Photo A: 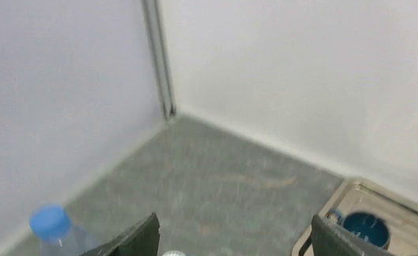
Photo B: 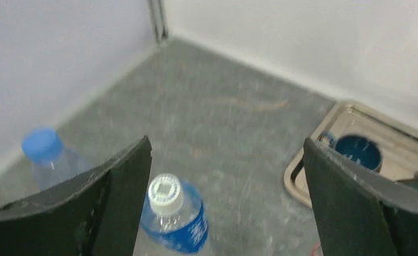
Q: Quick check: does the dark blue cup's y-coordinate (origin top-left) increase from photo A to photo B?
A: no
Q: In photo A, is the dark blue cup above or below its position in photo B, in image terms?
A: below
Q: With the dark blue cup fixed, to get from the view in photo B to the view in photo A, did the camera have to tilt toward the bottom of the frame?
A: no
